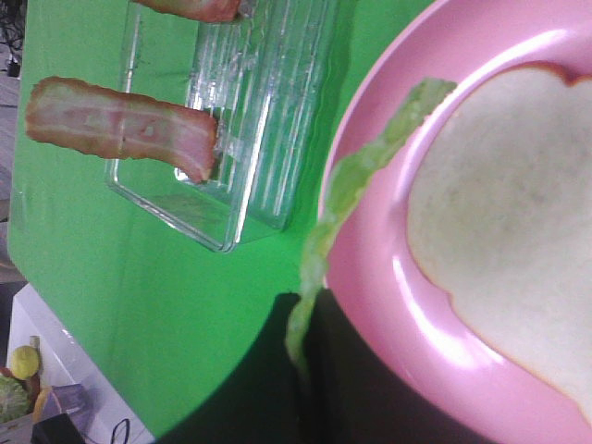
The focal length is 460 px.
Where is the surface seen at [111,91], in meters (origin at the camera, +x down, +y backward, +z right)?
(-0.072, -0.294, -0.117)

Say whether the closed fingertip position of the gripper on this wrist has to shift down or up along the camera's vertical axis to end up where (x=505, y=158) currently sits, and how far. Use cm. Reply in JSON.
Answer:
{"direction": "up", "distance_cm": 4.8}

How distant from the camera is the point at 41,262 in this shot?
1.739 feet

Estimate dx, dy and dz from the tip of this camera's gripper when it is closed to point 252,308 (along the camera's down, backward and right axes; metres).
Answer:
(0.035, -0.175, -0.028)

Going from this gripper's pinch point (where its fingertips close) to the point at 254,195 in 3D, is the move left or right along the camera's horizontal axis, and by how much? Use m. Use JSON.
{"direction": "left", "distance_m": 0.026}

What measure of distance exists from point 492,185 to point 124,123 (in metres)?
0.224

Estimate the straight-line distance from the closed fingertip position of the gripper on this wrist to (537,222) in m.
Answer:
0.095

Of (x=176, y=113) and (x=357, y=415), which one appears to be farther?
(x=176, y=113)

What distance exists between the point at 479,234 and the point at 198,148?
200mm

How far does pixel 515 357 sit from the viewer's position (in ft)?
0.554

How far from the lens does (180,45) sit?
1.114 feet

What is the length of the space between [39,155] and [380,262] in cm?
45.5

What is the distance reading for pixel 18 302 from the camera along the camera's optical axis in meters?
1.174

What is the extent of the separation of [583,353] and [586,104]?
8.2 centimetres

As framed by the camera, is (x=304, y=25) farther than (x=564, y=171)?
Yes

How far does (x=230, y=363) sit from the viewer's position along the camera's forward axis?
0.311m

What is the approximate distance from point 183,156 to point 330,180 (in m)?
0.135

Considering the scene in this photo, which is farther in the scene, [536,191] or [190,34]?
[190,34]

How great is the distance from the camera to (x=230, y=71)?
30.4 centimetres

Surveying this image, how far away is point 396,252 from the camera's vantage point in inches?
8.59

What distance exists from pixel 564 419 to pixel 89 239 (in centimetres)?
40.8

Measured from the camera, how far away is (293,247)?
0.892 ft

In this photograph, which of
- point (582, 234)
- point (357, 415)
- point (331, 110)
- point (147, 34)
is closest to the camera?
point (357, 415)

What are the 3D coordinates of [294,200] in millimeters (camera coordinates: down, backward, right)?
(-3, -271, -1)

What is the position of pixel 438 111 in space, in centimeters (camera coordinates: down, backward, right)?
(-4.1, -20.2, 6.2)

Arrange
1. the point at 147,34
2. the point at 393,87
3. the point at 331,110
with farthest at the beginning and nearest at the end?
1. the point at 147,34
2. the point at 331,110
3. the point at 393,87

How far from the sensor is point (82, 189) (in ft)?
1.496
